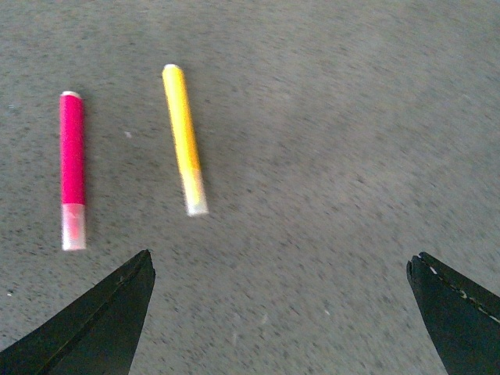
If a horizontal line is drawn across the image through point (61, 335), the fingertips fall above it.
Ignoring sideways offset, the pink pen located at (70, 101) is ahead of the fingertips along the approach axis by 18.5 cm.
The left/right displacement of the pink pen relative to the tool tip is 15.9 cm left.
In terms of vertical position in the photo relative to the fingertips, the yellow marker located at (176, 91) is further up.
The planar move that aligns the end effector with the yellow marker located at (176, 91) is 7.1 cm left and 1.1 cm up.
